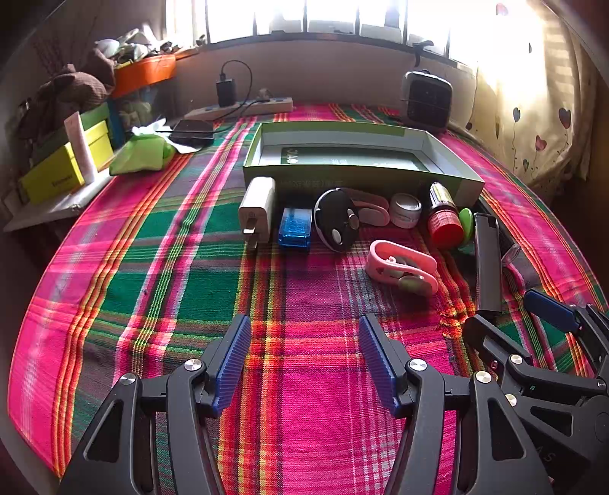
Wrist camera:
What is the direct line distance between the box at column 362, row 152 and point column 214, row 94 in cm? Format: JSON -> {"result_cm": 53.9}
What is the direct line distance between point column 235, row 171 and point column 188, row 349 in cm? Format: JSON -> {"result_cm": 20.0}
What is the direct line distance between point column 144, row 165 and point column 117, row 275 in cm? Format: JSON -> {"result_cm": 19.0}
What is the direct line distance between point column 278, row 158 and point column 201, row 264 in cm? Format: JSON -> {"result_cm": 16.7}
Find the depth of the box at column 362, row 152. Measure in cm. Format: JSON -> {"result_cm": 27.7}
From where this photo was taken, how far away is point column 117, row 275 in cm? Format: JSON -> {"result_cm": 14.7}
